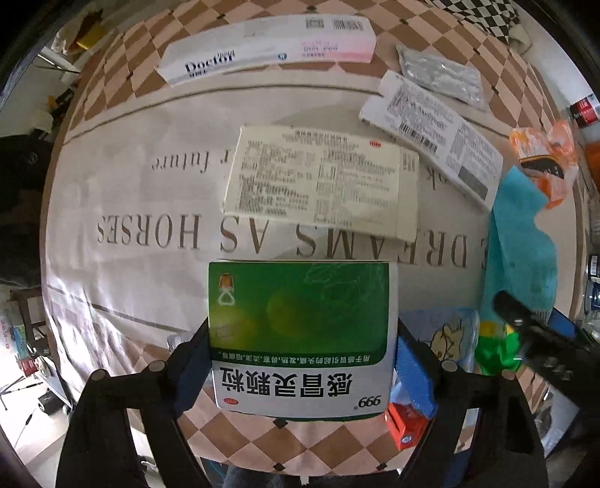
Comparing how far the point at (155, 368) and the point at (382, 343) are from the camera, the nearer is the point at (155, 368).
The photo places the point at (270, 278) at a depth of 9cm.
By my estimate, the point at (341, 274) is 9cm from the camera.
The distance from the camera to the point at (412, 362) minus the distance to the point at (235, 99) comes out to -9cm.
